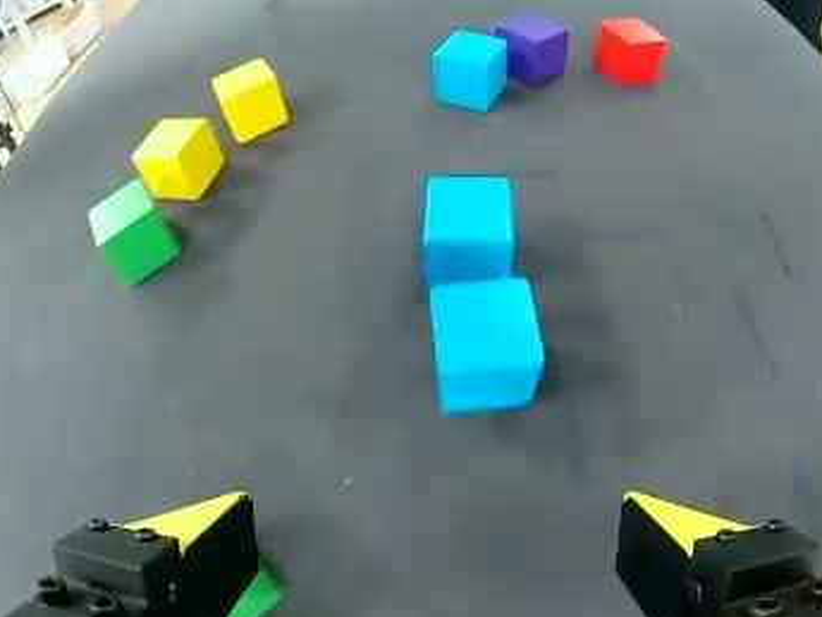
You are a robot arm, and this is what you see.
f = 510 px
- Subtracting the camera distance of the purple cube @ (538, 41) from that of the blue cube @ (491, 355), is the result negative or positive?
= negative
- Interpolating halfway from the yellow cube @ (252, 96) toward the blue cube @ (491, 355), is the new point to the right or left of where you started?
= right
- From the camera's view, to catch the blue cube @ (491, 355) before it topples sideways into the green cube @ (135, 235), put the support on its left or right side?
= left
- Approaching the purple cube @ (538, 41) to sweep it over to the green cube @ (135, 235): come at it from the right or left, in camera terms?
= right
